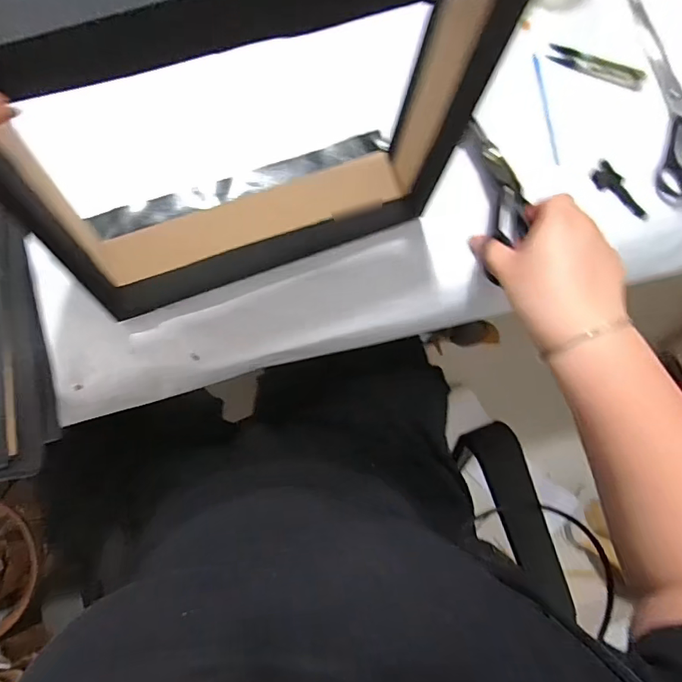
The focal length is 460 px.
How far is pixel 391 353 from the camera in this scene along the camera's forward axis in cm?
57.8

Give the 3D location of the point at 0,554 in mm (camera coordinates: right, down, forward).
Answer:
(-638, 399, 757)

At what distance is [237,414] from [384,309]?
271 millimetres

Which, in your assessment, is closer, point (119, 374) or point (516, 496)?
point (119, 374)

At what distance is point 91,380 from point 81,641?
21.8 cm

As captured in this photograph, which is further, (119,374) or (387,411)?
(387,411)

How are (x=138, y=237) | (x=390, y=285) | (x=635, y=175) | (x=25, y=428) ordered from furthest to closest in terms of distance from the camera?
(x=635, y=175), (x=390, y=285), (x=138, y=237), (x=25, y=428)

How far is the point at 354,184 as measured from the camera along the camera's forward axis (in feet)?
1.502

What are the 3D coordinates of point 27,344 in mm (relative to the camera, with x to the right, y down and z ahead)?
(-274, 3, 373)

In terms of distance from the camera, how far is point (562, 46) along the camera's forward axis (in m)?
0.540

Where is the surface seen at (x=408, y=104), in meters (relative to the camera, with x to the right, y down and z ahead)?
(0.051, -0.191, 0.405)

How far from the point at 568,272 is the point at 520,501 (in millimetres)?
294

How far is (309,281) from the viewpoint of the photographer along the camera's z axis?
45.5 cm

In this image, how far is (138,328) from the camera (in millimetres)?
396

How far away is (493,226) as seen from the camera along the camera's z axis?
462mm

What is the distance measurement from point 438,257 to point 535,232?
0.276 ft

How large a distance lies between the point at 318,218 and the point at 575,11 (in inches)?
14.08

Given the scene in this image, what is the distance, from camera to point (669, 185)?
1.697ft

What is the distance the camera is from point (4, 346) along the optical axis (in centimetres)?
36.5

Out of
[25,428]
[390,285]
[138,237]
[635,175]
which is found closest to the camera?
[25,428]

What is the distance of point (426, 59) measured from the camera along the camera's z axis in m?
0.362

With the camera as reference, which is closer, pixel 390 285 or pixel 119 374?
pixel 119 374

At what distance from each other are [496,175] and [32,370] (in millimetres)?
461
